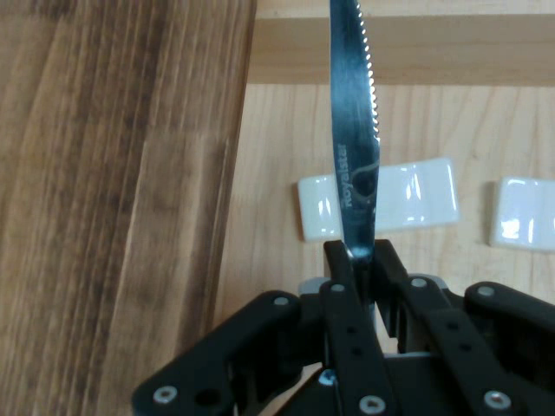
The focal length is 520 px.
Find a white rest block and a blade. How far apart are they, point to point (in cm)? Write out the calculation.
White rest block: at (523, 224), depth: about 31.7 cm
Blade: at (351, 81), depth: about 17.0 cm
Offset in the image plane: about 13.3 cm
Depth offset = 31.7 - 17.0 = 14.7 cm
Straight-line distance = sqrt(offset in the image plane^2 + depth offset^2) = sqrt(13.3^2 + 14.7^2) = 19.8 cm
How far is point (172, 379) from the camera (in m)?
0.110
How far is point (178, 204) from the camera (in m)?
0.269
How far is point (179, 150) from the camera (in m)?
0.276
